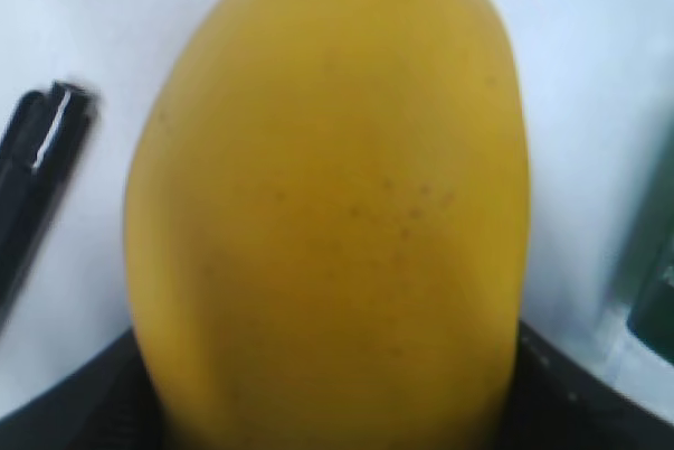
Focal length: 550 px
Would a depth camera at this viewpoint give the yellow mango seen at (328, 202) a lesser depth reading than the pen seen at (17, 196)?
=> yes
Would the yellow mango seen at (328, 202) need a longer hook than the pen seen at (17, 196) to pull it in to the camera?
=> no
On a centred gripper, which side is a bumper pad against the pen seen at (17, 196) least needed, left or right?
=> right
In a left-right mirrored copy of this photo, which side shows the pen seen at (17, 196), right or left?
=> right
